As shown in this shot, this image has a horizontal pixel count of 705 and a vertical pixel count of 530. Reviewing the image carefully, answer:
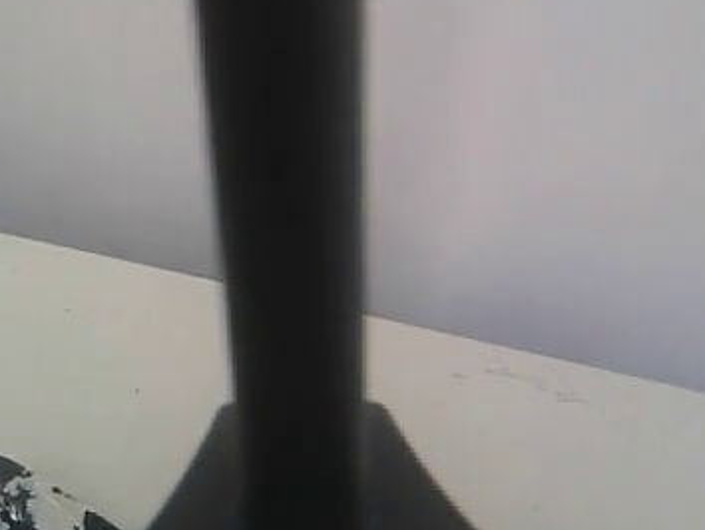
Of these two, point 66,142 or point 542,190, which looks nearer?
point 542,190

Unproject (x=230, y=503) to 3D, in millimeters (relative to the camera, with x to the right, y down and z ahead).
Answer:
(-11, 22, 92)

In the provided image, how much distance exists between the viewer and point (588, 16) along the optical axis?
61.5 cm

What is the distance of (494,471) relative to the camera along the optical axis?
62.1 centimetres

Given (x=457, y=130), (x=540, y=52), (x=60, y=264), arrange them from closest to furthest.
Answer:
(x=540, y=52) → (x=457, y=130) → (x=60, y=264)

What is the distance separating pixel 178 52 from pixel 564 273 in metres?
0.351

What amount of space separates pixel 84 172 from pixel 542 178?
1.494 feet

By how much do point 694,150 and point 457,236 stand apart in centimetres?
18.9

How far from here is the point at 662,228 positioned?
67.4cm

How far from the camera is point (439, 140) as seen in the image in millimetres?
716

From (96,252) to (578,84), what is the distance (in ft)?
1.776

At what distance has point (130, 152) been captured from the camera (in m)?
0.881

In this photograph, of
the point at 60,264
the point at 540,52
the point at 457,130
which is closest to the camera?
the point at 540,52

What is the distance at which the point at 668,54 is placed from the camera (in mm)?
607

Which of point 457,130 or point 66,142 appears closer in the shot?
point 457,130

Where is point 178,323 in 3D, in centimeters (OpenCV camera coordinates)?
(-14.0, 4.7, 78.5)

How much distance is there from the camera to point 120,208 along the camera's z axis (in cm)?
93.1

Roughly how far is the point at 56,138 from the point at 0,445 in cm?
34.7

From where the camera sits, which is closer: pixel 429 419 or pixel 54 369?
pixel 429 419

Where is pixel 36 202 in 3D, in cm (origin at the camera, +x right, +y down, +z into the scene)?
(-32.5, -6.4, 99.0)

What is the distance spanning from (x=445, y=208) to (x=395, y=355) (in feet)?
0.389

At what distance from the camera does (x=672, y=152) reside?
0.641 m

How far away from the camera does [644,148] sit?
64.8 centimetres
